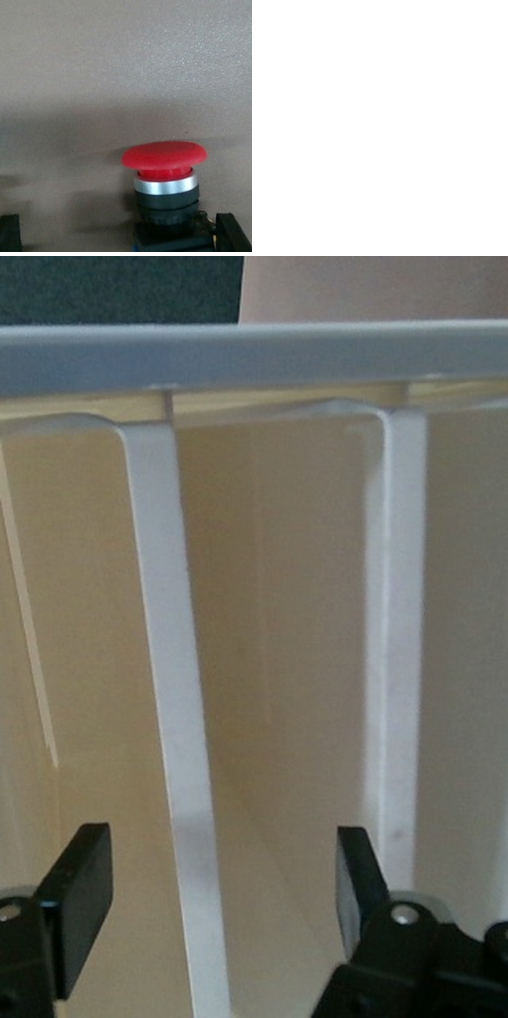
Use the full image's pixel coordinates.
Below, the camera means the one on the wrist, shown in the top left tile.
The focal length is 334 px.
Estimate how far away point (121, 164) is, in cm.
17.3
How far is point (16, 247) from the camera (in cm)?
14.5
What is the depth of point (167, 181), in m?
0.148
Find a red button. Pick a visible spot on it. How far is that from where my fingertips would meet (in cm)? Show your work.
Where the fingertips would meet: pixel (117, 219), depth ≈ 16.4 cm
Red button: pixel (164, 158), depth ≈ 15.0 cm
Forward = object depth - fingertip depth = 15.0 - 16.4 = -1.4 cm
Right of the fingertips ≈ 2.2 cm
Down from the fingertips ≈ -3.3 cm
Total distance = sqrt(forward^2 + right^2 + down^2) = sqrt((-1.4)^2 + 2.2^2 + (-3.3)^2) = 4.2 cm
